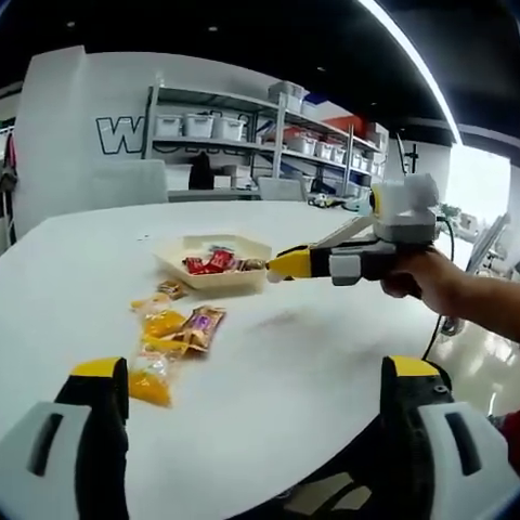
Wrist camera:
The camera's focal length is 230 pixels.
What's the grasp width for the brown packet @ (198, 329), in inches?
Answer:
1.3 inches
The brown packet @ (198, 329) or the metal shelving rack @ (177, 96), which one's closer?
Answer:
the brown packet
